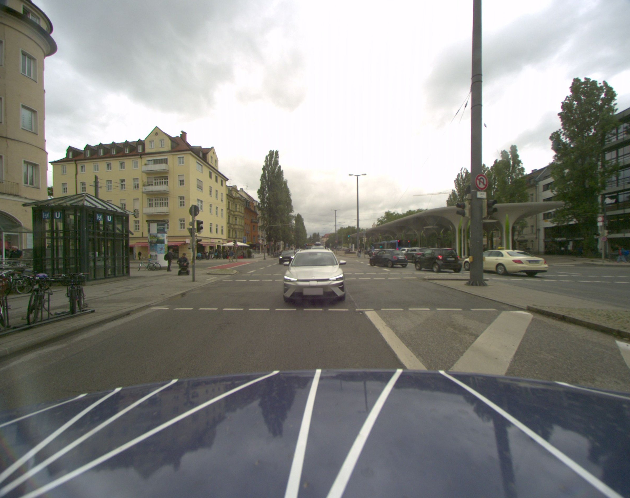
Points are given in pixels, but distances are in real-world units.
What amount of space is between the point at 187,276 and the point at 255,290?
795 cm

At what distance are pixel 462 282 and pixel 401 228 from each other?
162 feet

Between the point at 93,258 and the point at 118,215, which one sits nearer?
the point at 93,258

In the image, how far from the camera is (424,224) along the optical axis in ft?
154

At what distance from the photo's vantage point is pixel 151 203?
4054cm

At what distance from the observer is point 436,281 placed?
33.7ft

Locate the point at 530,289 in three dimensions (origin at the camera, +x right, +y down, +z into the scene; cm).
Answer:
(800, 151, 872)

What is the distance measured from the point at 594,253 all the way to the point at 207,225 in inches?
2657

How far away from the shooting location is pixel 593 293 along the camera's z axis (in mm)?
8042

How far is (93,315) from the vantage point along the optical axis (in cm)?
633

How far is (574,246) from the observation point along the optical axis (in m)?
45.1

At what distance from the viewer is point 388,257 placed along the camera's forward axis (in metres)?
19.1

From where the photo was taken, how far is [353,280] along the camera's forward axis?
12106 mm

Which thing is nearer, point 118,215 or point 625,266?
point 118,215

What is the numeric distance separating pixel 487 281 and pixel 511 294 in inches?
150

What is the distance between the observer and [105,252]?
37.8 feet

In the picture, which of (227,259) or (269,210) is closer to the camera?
(227,259)

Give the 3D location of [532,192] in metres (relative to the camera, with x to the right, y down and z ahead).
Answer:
(50.98, -13.27, 55.26)

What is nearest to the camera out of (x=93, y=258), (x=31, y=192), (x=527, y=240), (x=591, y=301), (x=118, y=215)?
(x=591, y=301)

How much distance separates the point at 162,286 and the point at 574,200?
2230 inches

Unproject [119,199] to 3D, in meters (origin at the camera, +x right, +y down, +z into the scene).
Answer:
(-33.56, -8.50, 41.76)

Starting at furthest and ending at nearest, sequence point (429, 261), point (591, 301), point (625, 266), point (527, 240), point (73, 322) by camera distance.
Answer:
1. point (527, 240)
2. point (625, 266)
3. point (429, 261)
4. point (591, 301)
5. point (73, 322)

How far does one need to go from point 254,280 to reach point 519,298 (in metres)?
11.2
